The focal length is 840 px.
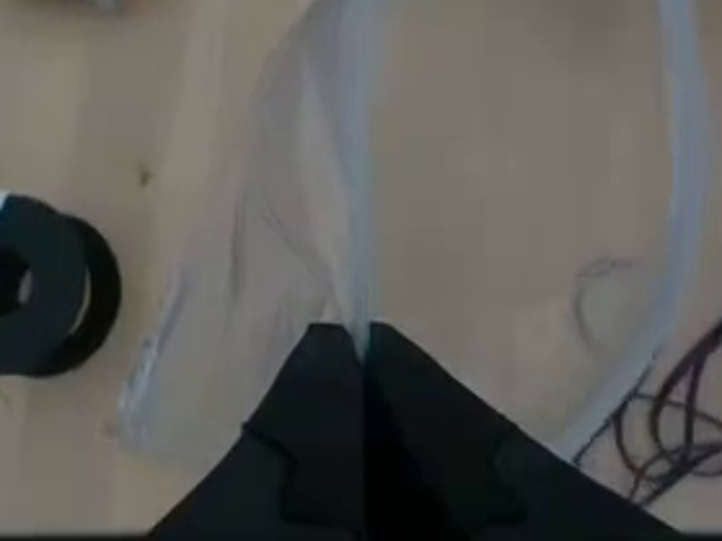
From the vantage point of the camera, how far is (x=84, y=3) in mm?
352

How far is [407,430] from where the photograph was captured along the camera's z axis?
0.078m

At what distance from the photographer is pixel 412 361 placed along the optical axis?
0.093m

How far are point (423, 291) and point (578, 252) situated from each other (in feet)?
0.185

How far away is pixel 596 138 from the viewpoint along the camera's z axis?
1.020 feet

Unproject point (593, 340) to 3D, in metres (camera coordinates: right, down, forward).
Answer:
(0.079, 0.024, 0.300)

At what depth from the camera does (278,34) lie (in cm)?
33.7

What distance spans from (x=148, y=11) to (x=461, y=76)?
5.40 inches

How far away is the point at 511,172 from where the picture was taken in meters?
0.312

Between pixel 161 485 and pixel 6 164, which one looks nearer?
pixel 161 485

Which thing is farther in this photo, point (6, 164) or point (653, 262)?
point (6, 164)

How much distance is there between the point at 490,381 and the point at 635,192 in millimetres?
85

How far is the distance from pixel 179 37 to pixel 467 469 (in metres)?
0.308

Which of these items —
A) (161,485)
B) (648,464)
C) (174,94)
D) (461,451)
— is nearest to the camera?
(461,451)

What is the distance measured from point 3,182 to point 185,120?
0.084 metres

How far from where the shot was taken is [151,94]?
13.44 inches

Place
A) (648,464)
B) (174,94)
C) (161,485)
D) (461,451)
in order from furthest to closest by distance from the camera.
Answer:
(174,94) > (161,485) > (648,464) > (461,451)

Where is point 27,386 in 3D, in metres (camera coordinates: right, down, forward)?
(-0.135, 0.047, 0.330)

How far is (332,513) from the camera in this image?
62mm

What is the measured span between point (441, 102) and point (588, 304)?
0.092m

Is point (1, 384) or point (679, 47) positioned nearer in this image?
point (679, 47)

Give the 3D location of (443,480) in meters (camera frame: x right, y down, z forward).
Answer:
(0.006, 0.017, 0.069)

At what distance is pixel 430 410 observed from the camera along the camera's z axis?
0.081 metres
